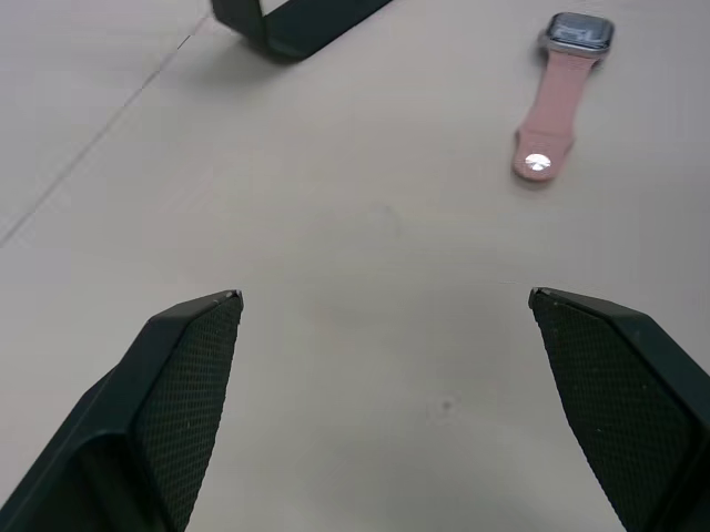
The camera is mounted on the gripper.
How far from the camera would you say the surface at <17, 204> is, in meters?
About 0.23 m from the camera.
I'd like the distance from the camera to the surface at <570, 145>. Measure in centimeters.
21 cm.
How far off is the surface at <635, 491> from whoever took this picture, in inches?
It's roughly 3 in from the lens.
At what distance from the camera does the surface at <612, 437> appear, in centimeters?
The depth is 7 cm.
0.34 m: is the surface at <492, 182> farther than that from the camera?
no
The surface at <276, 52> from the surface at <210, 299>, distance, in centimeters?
22 cm
